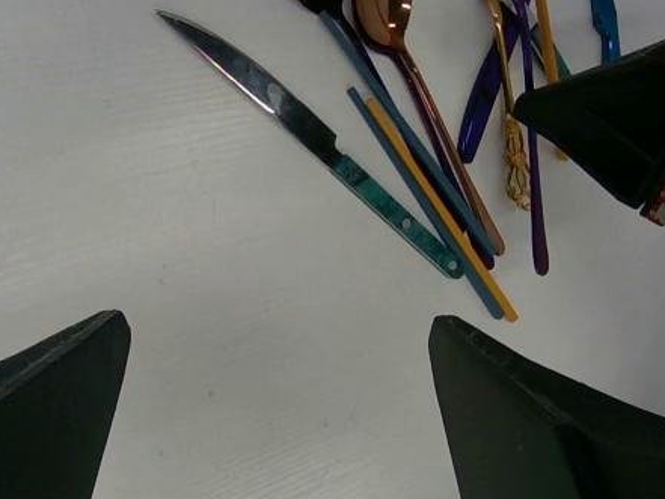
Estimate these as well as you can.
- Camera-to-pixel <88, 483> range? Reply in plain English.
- From where the picture was taken, pixel <88, 483> is about 12.2cm away.
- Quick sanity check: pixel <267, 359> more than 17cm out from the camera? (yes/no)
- Yes.
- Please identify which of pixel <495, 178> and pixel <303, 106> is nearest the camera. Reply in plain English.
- Weighing pixel <495, 178> against pixel <303, 106> for camera distance, the nearer is pixel <303, 106>.
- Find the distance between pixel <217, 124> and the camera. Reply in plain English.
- Pixel <217, 124> appears at a camera distance of 29.3cm.
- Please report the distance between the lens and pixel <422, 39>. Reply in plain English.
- The image puts pixel <422, 39> at a depth of 34.8cm.
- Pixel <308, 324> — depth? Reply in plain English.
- From where the picture was taken, pixel <308, 324> is about 33.4cm away.
